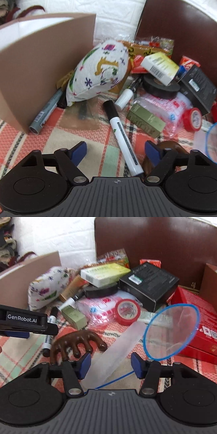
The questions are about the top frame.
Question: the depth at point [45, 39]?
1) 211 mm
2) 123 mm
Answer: 2)

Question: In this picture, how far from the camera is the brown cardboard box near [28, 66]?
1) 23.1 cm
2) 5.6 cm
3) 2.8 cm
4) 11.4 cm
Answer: 4)

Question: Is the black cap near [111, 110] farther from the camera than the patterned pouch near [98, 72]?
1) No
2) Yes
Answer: 2)

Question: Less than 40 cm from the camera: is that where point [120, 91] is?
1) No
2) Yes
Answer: 2)

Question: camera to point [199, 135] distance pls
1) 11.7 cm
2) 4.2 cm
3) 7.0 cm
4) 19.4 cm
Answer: 4)

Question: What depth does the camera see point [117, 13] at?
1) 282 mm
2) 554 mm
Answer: 1)

